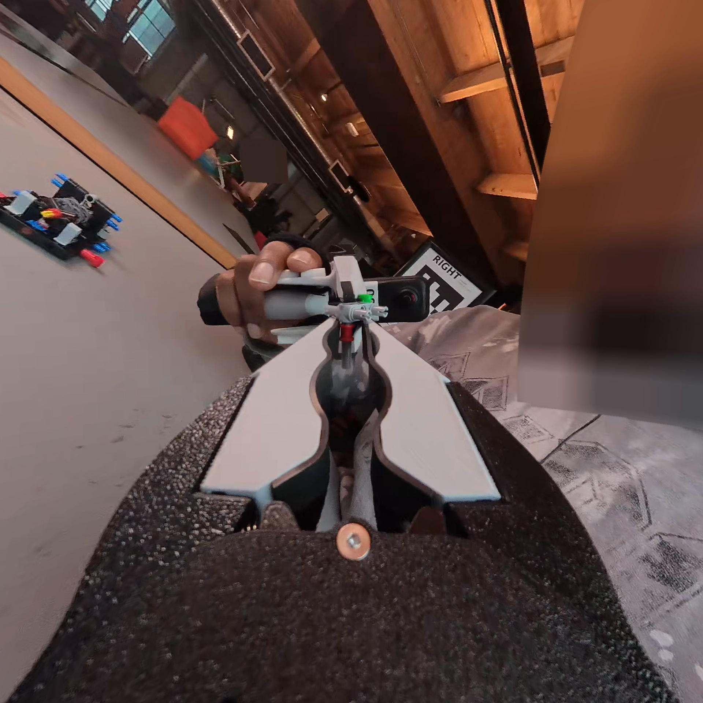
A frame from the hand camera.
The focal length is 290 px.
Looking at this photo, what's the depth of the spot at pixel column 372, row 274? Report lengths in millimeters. About 1435mm.
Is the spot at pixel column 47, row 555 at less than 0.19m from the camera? yep
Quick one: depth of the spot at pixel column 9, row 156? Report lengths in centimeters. Approximately 30.4cm.
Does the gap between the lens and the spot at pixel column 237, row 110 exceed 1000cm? nope
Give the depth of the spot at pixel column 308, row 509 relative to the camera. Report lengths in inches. Maybe 10.0in.
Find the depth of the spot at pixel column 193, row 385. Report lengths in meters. The depth is 0.265m.
